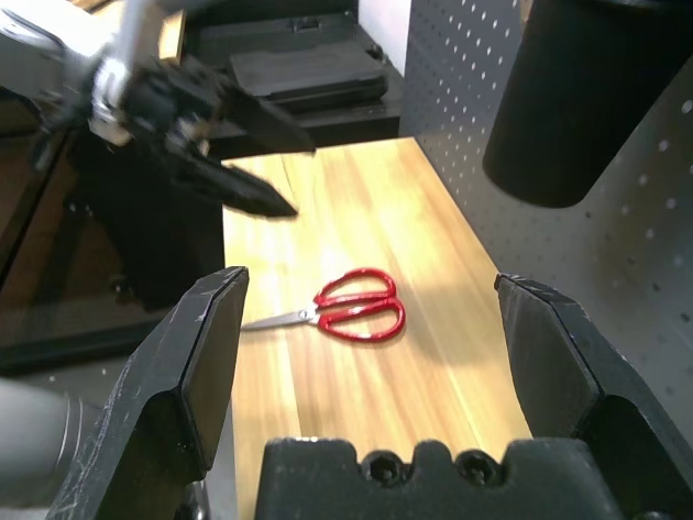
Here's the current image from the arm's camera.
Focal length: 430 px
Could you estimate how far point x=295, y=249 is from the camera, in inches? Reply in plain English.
Point x=295, y=249 lies at roughly 20 inches from the camera.
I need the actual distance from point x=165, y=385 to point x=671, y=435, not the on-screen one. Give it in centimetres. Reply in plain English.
Between point x=165, y=385 and point x=671, y=435, the distance is 9 centimetres.
